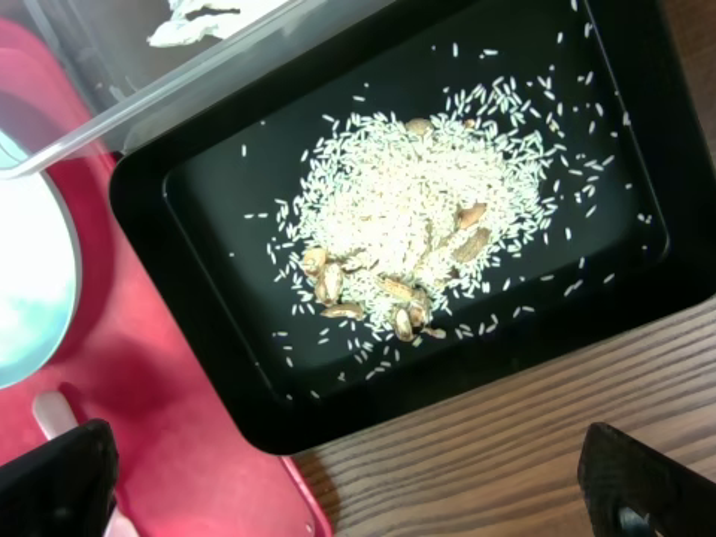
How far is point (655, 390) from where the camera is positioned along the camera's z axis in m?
0.288

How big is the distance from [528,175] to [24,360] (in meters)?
0.333

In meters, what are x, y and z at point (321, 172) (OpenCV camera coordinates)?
(-0.020, -0.054, 0.269)

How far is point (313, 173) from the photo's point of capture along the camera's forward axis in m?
0.270

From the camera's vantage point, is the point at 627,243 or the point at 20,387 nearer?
the point at 627,243

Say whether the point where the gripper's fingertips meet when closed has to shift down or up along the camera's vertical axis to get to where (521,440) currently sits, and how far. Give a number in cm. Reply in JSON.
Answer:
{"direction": "down", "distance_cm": 7.3}

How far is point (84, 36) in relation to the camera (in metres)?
0.260

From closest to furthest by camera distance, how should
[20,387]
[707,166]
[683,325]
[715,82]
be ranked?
[707,166] < [715,82] < [683,325] < [20,387]

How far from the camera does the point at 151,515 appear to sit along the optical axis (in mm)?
344

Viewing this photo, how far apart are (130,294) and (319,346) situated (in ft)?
0.406

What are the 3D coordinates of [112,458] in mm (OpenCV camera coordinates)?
(-49, 38, 94)

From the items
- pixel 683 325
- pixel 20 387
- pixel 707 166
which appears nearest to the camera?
pixel 707 166

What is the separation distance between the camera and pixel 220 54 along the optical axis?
16.5 centimetres

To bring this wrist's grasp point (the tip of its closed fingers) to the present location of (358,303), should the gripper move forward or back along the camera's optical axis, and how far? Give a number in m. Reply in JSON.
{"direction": "forward", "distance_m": 0.191}

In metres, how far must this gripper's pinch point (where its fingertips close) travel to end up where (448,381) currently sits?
0.189

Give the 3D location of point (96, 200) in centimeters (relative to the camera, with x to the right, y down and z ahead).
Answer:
(-15.8, -4.1, 28.6)

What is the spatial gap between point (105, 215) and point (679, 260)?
32.6 cm

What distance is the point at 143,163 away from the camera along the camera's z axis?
0.835 feet

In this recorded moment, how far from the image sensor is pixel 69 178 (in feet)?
0.932

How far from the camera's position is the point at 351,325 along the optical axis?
0.292 metres

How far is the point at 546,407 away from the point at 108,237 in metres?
0.288

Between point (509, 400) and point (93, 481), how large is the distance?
0.258 m

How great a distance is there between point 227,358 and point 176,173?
11.2 cm

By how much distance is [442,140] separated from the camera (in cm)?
25.9

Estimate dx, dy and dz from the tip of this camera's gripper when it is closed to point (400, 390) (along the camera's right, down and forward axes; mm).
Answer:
(27, 37, 192)

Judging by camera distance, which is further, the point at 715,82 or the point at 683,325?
the point at 683,325
